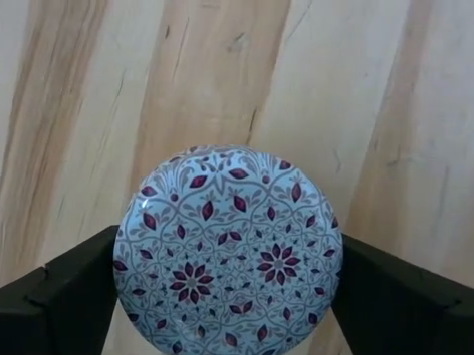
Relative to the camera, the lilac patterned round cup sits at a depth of 8.2 centimetres.
